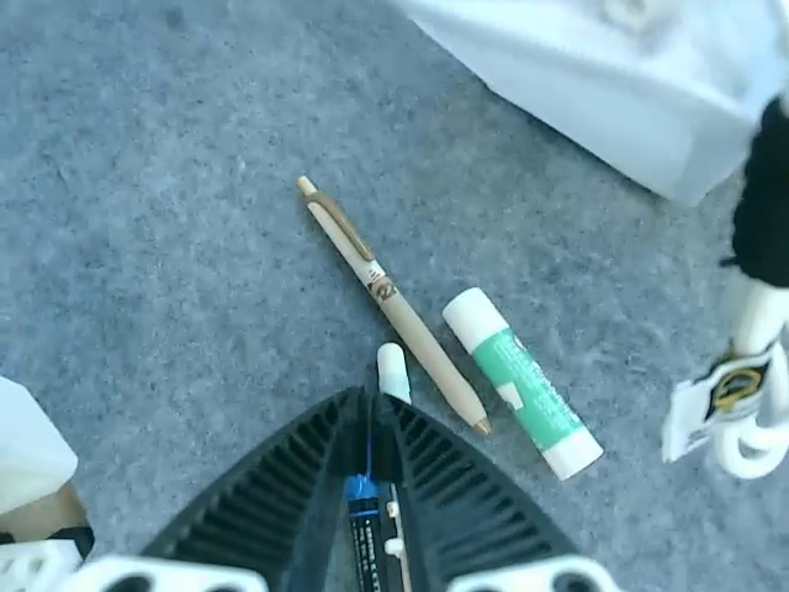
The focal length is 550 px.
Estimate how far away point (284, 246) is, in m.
0.250
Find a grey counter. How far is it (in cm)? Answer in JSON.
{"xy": [148, 184], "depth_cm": 25.9}
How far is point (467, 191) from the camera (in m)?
0.268
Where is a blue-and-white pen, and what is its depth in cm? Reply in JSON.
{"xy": [361, 505], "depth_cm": 20.0}
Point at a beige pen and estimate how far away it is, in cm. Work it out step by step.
Location: (388, 302)
Edge pixels: (298, 178), (488, 433)
Span in pixels = √((488 - 298)² + (433 - 178)²) = 318 px
Actual span ≈ 14.2 cm
Distance = focal length × actual span / span in pixels = 550 × 14.2 / 318 = 24.6 cm
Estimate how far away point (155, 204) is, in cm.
25.5
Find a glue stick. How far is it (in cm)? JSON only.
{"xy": [524, 402], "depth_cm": 21.0}
